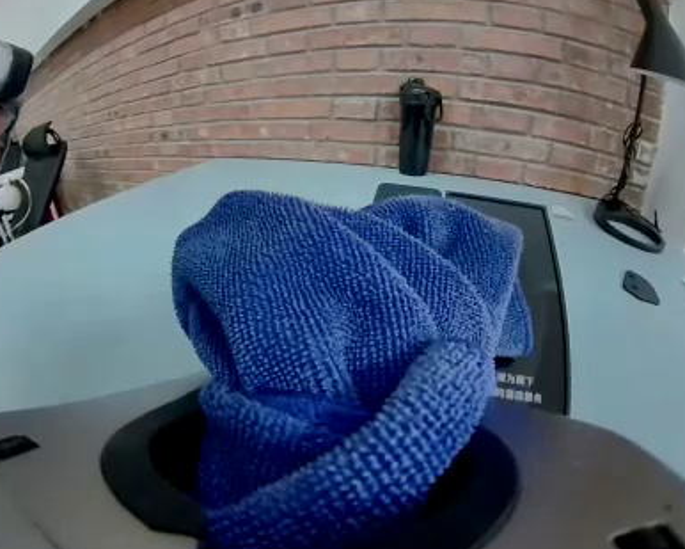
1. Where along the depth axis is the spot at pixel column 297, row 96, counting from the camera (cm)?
Depth: 61 cm.
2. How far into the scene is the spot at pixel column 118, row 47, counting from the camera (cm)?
That's 61 cm.
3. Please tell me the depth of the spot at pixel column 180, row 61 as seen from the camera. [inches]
Its depth is about 24 in.
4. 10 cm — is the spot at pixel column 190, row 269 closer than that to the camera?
yes
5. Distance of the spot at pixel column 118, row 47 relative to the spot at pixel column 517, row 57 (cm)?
I get 137 cm.
